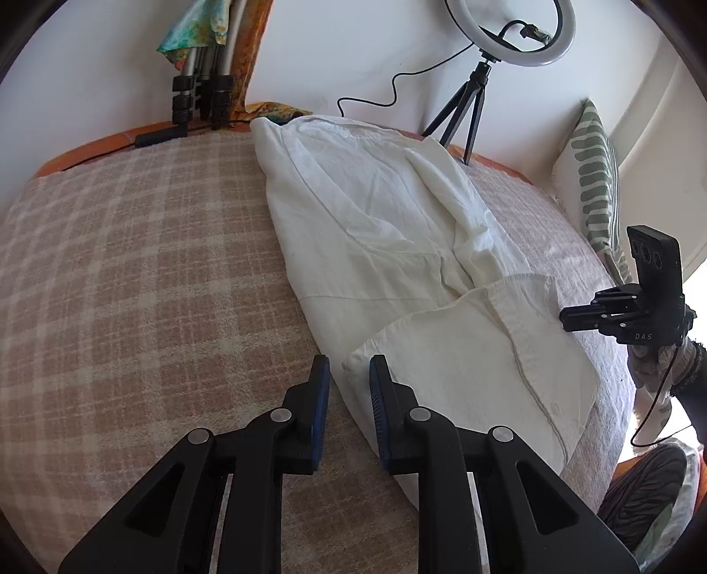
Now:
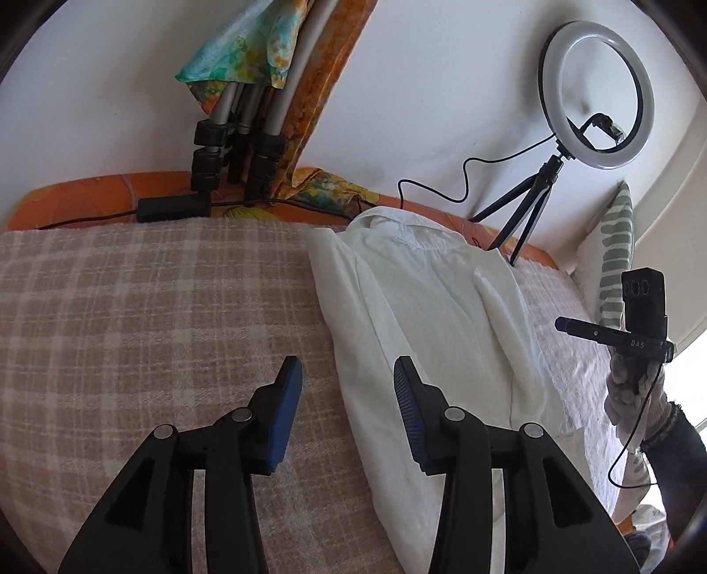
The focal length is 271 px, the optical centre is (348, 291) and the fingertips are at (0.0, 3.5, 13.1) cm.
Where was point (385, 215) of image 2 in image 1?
[321, 117]
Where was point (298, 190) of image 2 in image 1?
[252, 116]
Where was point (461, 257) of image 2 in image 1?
[395, 143]
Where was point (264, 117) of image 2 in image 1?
[217, 66]
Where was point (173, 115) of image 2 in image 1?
[156, 81]
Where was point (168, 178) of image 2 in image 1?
[156, 125]
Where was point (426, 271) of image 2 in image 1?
[357, 149]
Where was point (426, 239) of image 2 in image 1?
[360, 133]
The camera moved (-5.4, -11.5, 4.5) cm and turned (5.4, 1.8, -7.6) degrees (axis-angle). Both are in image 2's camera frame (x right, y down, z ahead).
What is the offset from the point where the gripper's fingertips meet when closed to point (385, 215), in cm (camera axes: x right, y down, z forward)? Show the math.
In image 1: (321, 117)
Lens distortion: too large to triangulate
Estimated depth ≈ 26.1 cm
Right of the camera ≈ 3.7 cm
Down from the camera ≈ -7.6 cm
Offset = (right, down, depth) - fingertips = (3.7, -7.6, 26.1) - (0.0, 3.5, 13.1) = (3.7, -11.1, 13.0) cm
Between the fingers? no
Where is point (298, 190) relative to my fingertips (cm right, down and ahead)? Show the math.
In image 1: (252, 116)
Lens distortion: too large to triangulate
Estimated depth ≈ 24.8 cm
Right of the camera ≈ -4.9 cm
Down from the camera ≈ -9.8 cm
Offset = (right, down, depth) - fingertips = (-4.9, -9.8, 24.8) - (0.0, 3.5, 13.1) = (-4.9, -13.3, 11.7) cm
Between the fingers? no
